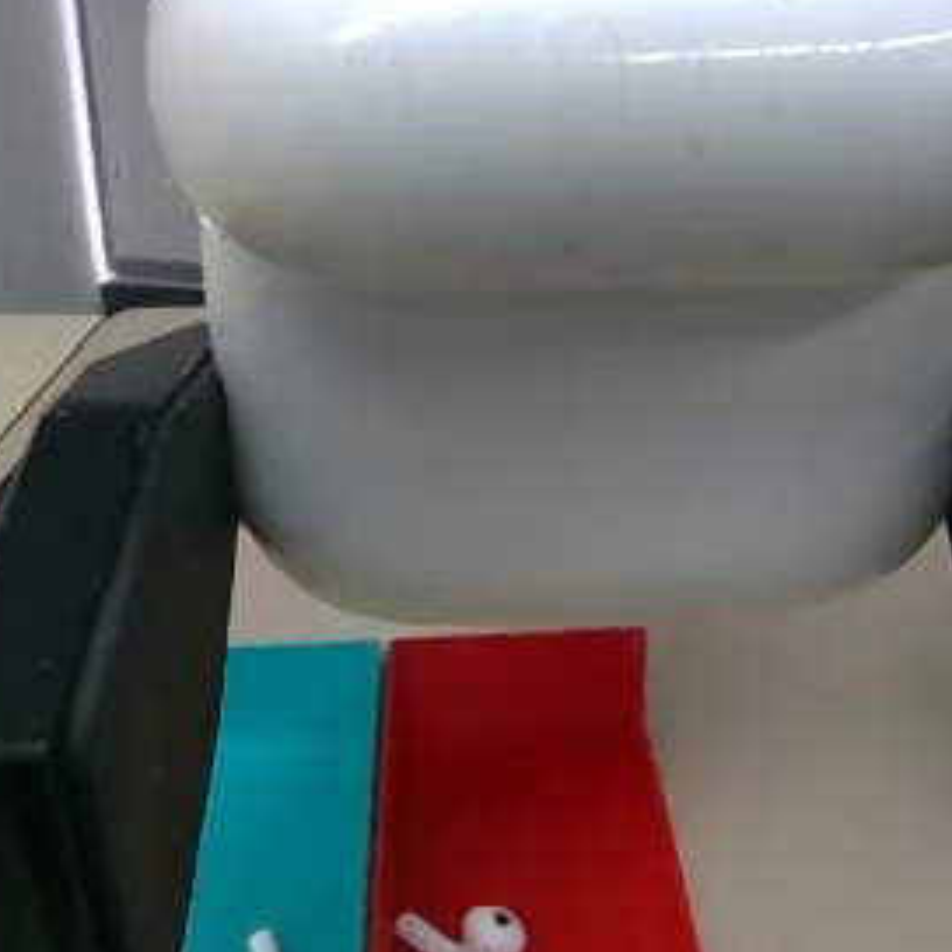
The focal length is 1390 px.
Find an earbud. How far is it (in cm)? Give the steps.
Location: (495, 936)
Endpoints: (407, 943), (526, 943)
Size in pixels = 526 - 407 = 119 px
Actual size ~ 2.5 cm
Distance from the camera = focal length * actual size / size in pixels = 1390 * 2.5 / 119 = 29.2 cm
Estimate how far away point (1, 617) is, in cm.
6.5
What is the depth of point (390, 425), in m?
0.087
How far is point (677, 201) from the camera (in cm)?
7.2
